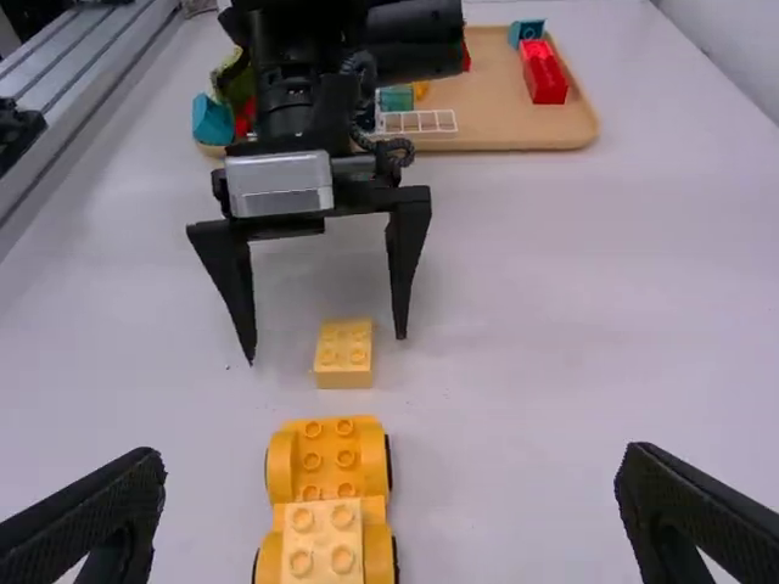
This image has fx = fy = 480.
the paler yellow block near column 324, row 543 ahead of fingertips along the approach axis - 0.056 m
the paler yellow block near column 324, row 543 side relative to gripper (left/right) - left
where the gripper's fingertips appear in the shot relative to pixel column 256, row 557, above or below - above
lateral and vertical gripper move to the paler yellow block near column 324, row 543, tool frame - left 0.027 m, down 0.097 m
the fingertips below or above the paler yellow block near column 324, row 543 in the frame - above
